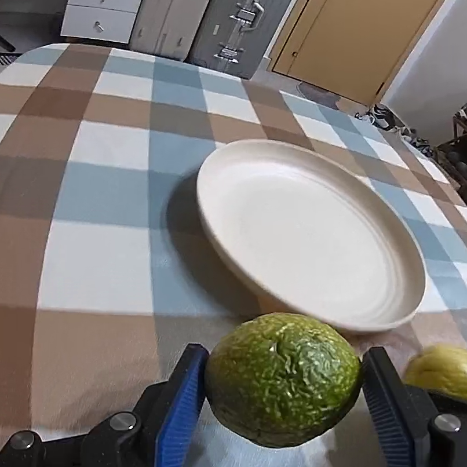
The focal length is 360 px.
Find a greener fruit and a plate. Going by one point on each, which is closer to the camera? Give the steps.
Greener fruit: pixel (283, 376), depth ≈ 9.8 cm
Plate: pixel (302, 230), depth ≈ 26.9 cm
Depths: 9.8 < 26.9
Closer: greener fruit
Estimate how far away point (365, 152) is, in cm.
46.4
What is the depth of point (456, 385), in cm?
15.3
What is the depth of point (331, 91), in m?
2.30
